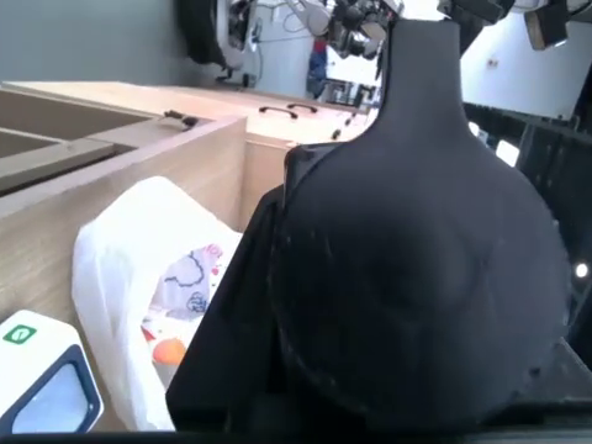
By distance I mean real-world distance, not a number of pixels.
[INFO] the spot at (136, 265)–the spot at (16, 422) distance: 13.8 cm
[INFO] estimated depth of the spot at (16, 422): 27.8 cm
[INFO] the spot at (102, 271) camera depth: 37.5 cm
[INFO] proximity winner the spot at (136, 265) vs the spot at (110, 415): the spot at (136, 265)
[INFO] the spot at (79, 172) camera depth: 39.4 cm
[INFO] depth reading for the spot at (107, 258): 37.4 cm
